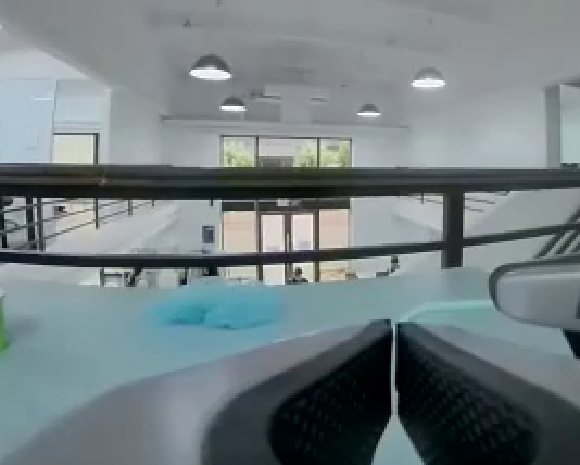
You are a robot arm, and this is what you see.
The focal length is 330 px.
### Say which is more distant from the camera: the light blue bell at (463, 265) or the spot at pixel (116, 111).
Not in the image

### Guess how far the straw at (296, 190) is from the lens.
Can't see any straw

### Where in the image can you see a black railing?
(242, 181)

### What is the true 3D distance from the spot at pixel (394, 140) to the spot at pixel (135, 27)?
561 cm

### Tell me how far into the scene the spot at pixel (465, 88) sits, measured from the camera.
543 cm

